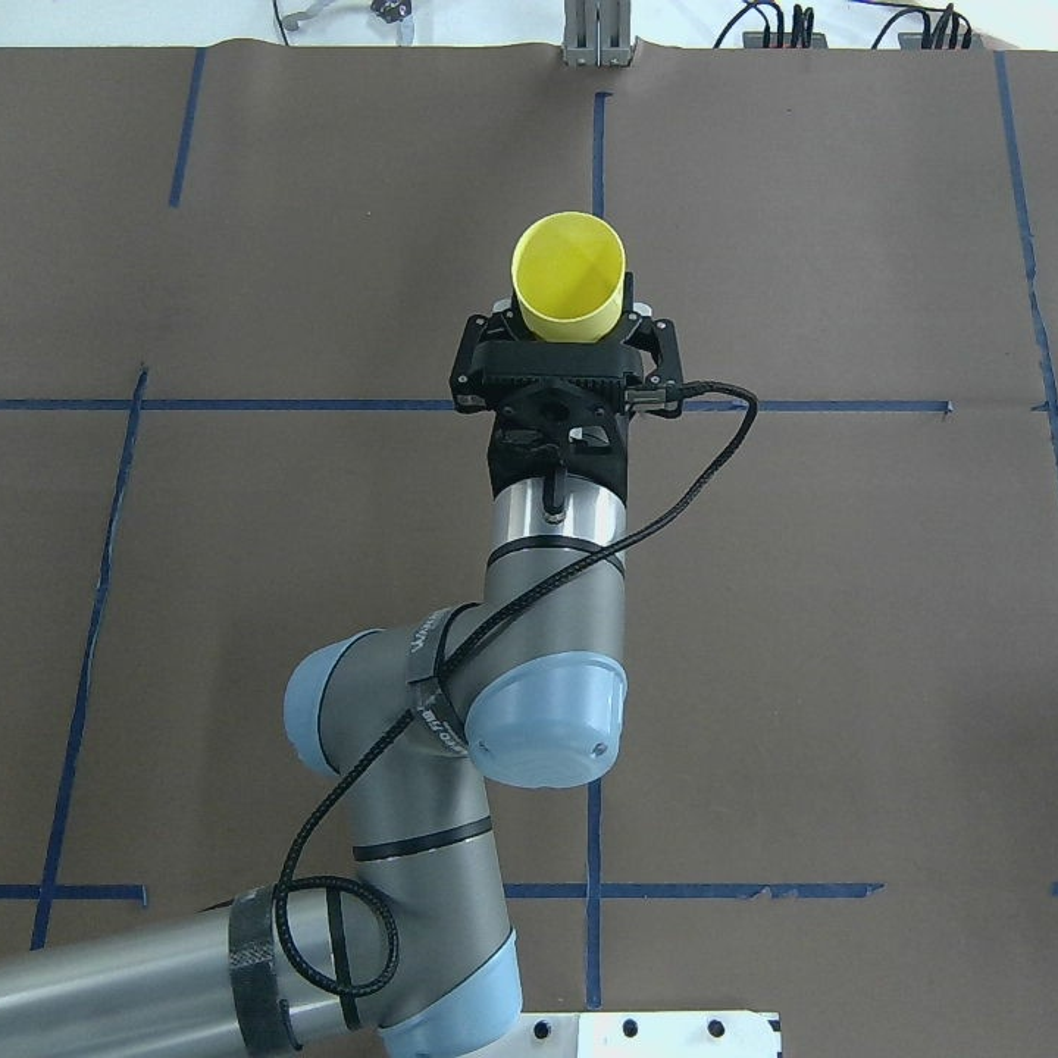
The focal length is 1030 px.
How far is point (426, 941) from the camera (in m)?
0.52
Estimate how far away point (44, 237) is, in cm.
95.1
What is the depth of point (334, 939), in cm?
51.2
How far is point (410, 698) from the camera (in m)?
0.53
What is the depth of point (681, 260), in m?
0.95
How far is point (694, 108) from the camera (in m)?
1.02
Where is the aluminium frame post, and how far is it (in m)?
(597, 33), 0.992 m
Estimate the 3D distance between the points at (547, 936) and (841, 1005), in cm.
21.5
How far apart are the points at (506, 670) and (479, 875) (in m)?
0.12
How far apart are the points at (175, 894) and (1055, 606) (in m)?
0.71
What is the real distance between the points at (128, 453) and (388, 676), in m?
0.47
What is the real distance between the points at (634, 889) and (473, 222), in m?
0.61
